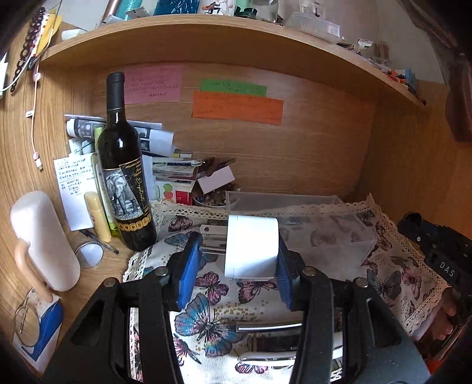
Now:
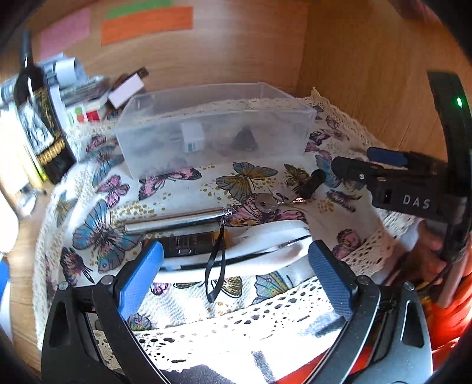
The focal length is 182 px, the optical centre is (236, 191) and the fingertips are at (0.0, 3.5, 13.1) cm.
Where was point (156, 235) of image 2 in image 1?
[258, 334]
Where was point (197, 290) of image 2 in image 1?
[287, 370]
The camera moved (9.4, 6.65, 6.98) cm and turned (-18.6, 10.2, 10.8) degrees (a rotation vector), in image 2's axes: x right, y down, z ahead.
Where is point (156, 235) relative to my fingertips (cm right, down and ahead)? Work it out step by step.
In image 1: (258, 334)
Lens distortion: too large to triangulate
Estimated depth ≈ 15.5 cm
Right of the camera ≈ -7.4 cm
Down from the camera ≈ 4.2 cm
From the fingertips = (right, down, depth) − fingertips = (-7.4, 4.2, 15.5) − (0.0, 3.5, 13.1) = (-7.4, 0.7, 2.4) cm
Between the fingers? no
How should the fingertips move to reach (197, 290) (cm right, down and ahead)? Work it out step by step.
In image 1: (287, 370)
Lens distortion: too large to triangulate
Estimated depth ≈ 12.3 cm
Right of the camera ≈ -3.0 cm
Down from the camera ≈ 7.7 cm
From the fingertips = (right, down, depth) − fingertips = (-3.0, 7.7, 12.3) − (0.0, 3.5, 13.1) = (-3.0, 4.2, -0.8) cm
Between the fingers? no
